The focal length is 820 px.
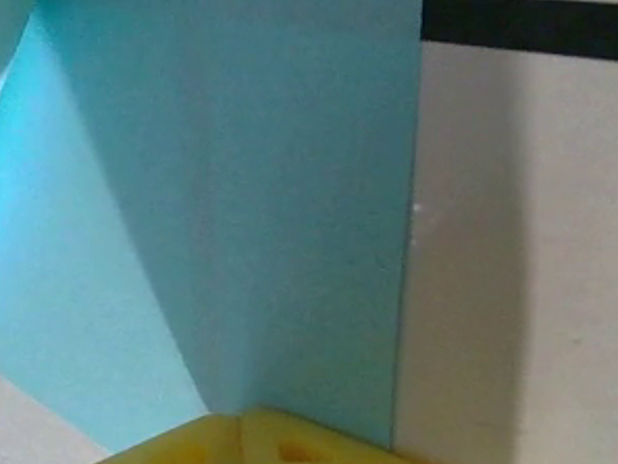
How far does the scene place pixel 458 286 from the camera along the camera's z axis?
7.2 centimetres

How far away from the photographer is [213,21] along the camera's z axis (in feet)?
0.260

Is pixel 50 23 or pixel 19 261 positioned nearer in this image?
pixel 50 23

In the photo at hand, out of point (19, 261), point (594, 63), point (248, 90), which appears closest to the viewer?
point (594, 63)

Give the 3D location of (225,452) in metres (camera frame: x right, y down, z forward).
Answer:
(-0.008, 0.021, 0.081)

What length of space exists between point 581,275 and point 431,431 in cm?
2.3

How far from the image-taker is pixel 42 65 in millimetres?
99

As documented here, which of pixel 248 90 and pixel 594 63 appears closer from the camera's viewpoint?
pixel 594 63

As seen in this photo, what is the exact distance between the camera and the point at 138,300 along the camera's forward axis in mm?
102

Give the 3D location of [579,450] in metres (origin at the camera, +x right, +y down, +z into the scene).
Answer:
(0.022, 0.017, 0.071)

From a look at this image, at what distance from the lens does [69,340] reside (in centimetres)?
11.6

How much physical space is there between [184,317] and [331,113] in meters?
0.035

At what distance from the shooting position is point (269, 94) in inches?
3.07

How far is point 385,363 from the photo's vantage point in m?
0.080

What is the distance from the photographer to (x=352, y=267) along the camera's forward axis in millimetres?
79

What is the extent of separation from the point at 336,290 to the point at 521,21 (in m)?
0.032

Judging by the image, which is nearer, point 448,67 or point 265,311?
point 448,67

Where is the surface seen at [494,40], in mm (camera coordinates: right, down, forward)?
(14, -14, 63)

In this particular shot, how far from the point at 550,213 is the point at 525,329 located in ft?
0.035

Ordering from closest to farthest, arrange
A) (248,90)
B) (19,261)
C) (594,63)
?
1. (594,63)
2. (248,90)
3. (19,261)

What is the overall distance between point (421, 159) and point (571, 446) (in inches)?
1.03

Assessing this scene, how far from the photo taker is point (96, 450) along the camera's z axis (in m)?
0.121

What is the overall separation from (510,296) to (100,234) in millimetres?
54
